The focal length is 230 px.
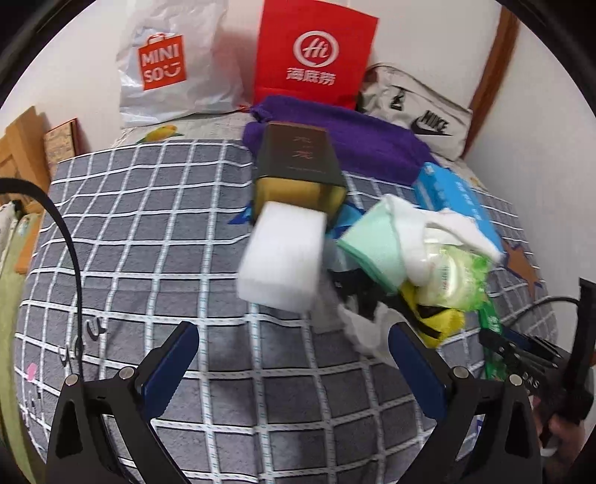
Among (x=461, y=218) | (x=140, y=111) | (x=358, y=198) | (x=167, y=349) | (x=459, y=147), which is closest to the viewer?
(x=167, y=349)

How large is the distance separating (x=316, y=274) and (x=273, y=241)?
0.04m

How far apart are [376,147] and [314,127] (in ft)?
0.63

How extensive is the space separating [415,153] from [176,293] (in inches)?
18.50

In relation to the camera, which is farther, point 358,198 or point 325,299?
point 358,198

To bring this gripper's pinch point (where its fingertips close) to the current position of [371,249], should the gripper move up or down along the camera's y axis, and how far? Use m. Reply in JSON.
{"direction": "up", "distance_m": 0.043}

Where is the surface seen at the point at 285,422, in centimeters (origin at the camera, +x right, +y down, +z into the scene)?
(-0.5, 10.7, 12.2)

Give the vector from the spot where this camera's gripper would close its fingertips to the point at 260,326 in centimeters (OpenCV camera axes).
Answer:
(-2.3, 1.2, 2.1)

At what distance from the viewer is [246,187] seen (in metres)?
0.24

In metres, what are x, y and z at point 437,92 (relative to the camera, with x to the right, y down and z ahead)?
(0.357, -0.412, 0.369)

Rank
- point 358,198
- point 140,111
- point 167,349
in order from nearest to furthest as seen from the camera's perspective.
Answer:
point 167,349 → point 358,198 → point 140,111

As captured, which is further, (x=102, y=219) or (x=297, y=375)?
(x=102, y=219)

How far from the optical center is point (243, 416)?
12.2 centimetres

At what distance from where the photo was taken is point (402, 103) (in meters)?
0.39

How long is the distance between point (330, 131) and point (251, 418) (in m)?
0.44

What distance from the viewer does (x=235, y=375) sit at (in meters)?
0.14

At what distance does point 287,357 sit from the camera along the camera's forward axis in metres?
0.15

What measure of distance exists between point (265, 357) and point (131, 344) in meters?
0.10

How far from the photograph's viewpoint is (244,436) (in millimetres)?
115

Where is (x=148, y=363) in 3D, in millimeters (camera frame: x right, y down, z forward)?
(-55, 40, 67)

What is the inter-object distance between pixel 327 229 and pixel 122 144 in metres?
0.38

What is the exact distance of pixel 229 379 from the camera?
0.444ft

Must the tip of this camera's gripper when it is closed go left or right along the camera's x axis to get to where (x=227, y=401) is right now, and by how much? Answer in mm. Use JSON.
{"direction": "left", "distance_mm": 44}

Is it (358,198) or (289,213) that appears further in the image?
(358,198)

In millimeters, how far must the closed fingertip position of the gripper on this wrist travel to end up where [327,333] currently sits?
51

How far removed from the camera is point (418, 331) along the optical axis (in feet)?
0.53

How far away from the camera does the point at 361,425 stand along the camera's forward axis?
4.98 inches
